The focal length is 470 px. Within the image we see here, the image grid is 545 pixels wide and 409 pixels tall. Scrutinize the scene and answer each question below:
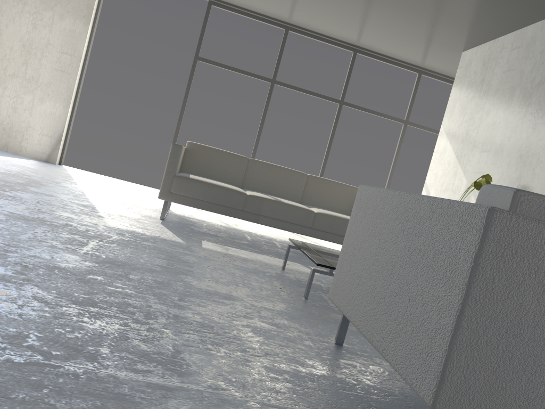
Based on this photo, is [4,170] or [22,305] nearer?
[22,305]

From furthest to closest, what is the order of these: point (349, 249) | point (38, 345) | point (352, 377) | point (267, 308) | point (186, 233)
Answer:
point (186, 233)
point (267, 308)
point (349, 249)
point (352, 377)
point (38, 345)

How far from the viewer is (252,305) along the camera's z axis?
196 cm

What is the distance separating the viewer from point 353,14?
5.21 meters

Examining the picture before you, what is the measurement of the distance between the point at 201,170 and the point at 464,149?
8.90ft

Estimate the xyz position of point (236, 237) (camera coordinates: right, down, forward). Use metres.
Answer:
(-0.29, 0.26, 3.73)

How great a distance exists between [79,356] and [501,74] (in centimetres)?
466

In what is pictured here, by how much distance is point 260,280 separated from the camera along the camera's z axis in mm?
2451

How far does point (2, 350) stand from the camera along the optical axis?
1.06 metres

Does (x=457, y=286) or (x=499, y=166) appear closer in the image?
(x=457, y=286)

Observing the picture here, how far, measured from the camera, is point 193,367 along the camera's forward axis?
1235 millimetres

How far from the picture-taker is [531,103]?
4.03 m

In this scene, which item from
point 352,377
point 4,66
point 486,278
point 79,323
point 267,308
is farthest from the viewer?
point 4,66

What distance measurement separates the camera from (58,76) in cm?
560

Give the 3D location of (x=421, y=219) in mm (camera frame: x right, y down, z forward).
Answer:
(382, 37, 1208)

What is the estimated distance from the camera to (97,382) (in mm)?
1037

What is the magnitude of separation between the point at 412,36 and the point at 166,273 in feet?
14.7

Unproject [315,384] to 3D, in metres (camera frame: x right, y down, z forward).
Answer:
(0.12, 0.51, 1.34)

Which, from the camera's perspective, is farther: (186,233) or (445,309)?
(186,233)

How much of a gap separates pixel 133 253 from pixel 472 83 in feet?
13.9

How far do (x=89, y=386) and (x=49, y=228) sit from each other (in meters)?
1.55

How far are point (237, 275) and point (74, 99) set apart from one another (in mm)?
4312

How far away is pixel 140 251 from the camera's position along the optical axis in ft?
7.80
